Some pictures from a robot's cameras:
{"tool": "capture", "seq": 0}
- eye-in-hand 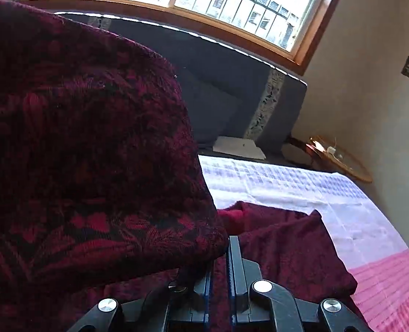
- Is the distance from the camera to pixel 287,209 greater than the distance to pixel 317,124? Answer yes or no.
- No
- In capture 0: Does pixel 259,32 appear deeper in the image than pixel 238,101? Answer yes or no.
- Yes
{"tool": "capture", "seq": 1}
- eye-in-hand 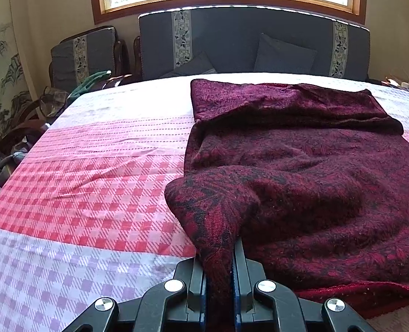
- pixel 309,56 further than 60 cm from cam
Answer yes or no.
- Yes
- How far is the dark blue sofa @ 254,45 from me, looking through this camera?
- About 121 cm
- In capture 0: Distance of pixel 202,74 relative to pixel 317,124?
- About 111 cm
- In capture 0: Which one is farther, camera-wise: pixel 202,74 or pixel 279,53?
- Pixel 279,53
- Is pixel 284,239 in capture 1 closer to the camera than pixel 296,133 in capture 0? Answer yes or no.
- Yes
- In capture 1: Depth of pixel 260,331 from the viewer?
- About 6 cm
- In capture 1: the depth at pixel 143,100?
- About 52 cm
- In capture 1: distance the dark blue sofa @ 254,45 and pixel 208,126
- About 113 cm
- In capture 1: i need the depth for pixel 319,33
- About 111 cm
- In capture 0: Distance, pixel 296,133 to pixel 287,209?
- About 139 cm
